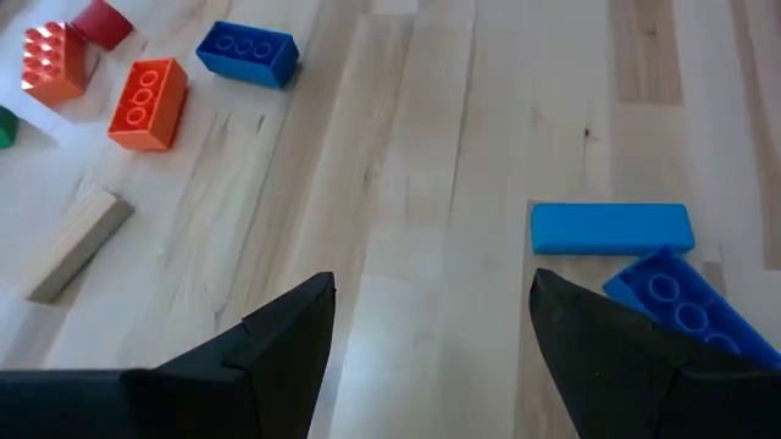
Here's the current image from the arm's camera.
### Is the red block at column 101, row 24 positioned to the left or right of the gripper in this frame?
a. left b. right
a

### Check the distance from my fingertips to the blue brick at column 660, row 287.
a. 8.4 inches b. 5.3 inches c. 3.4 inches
b

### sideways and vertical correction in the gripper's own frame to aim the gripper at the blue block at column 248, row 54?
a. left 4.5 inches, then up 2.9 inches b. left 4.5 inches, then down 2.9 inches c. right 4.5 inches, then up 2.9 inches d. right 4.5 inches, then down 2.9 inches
a

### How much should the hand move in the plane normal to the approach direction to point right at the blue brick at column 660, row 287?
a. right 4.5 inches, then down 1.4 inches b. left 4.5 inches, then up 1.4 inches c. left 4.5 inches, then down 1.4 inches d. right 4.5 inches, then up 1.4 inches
a

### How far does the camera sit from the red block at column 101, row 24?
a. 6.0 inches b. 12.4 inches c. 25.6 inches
b

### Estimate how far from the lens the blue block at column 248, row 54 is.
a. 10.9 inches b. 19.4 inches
a

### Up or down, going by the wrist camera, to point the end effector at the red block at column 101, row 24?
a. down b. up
b

